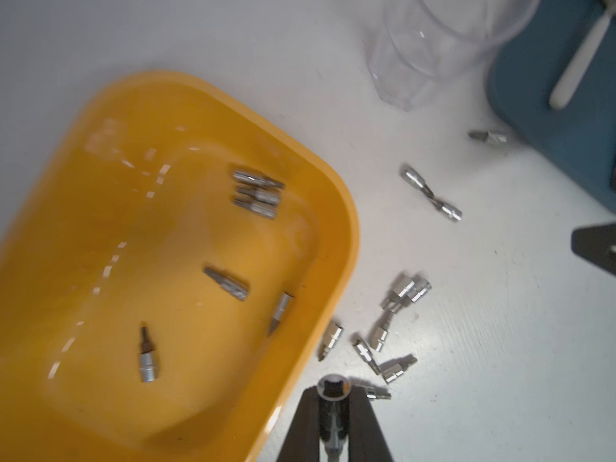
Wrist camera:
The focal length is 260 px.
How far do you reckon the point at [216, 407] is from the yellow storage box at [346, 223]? 17.1 cm
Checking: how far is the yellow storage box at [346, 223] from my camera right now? 16.6 cm
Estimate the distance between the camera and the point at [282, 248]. 21.4 cm
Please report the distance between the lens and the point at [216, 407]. 20.3 cm
